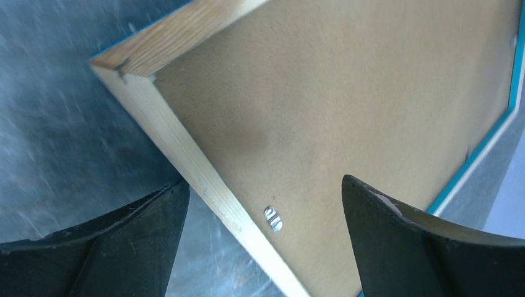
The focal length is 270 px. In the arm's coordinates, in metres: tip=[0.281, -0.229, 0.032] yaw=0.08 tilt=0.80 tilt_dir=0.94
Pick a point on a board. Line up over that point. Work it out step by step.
Board: at (263, 185)
Spot straight below the gripper: (241, 169)
Error right in the picture ~ 0.018 m
Error up in the picture ~ -0.016 m
Picture right, in the arm's axes = (cos(yaw), sin(yaw)) = (cos(0.08), sin(0.08)) = (0.997, 0.080)
Picture up, in the arm's axes = (-sin(yaw), cos(yaw)) = (-0.080, 0.997)
Move = error right * picture right + error up * picture up = 0.018 * (0.997, 0.080) + (-0.016) * (-0.080, 0.997) = (0.019, -0.015) m
New position = tip + move = (0.281, -0.229) + (0.019, -0.015) = (0.300, -0.244) m
Length of the move = sqrt(0.019**2 + (-0.015)**2) = 0.024 m
Lined up before moving (within 0.02 m)? 0.024 >= 0.02, so no
